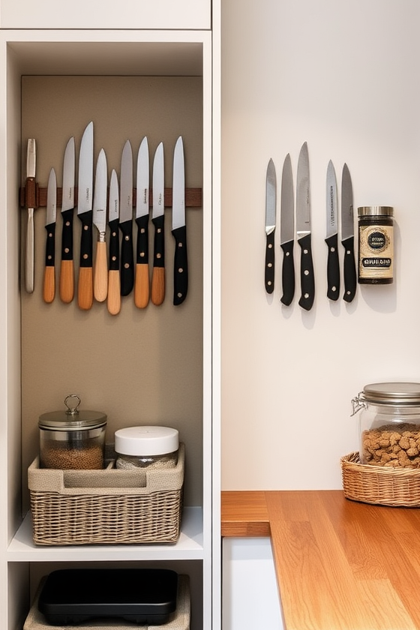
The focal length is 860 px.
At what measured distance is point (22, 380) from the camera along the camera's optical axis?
238cm

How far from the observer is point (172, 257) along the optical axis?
2403 millimetres

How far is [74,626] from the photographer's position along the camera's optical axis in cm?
208

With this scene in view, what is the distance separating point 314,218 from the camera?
240cm

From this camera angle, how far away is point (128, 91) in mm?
2351

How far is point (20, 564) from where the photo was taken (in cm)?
224

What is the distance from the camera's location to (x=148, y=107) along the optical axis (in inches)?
92.7

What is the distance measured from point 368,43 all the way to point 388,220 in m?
0.52

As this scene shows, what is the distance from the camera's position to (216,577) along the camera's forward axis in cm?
205

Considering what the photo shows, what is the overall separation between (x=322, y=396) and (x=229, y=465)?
1.07ft

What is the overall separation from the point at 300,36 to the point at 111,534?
1.42 meters

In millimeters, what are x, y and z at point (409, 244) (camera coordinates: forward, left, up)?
(2422, -567, 202)

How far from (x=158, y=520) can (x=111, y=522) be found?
11 centimetres

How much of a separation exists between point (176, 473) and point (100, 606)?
1.20 feet

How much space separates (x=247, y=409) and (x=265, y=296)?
32 cm

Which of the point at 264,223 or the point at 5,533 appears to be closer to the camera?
the point at 5,533

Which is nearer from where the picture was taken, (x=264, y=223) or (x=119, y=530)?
(x=119, y=530)

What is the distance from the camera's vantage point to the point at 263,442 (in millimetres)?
2426

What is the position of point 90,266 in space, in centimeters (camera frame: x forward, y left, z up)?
(236, 32, 13)

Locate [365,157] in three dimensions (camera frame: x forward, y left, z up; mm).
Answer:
(2405, -441, 447)
